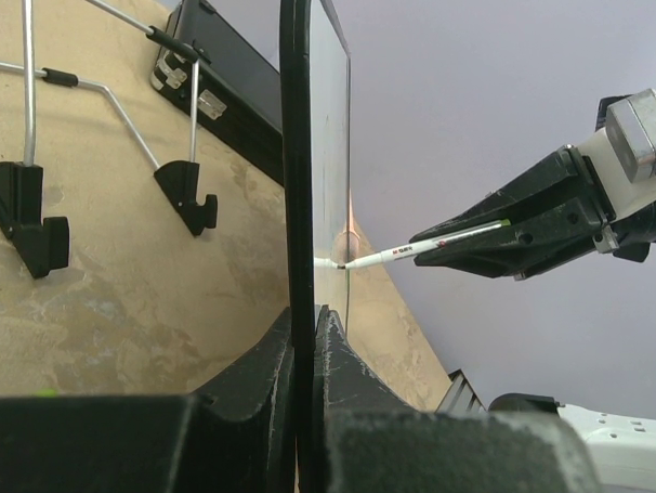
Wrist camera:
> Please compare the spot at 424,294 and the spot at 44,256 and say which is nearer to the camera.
the spot at 44,256
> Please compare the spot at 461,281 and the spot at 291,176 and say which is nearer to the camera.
the spot at 291,176
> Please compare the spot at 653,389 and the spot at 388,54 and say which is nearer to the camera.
the spot at 653,389
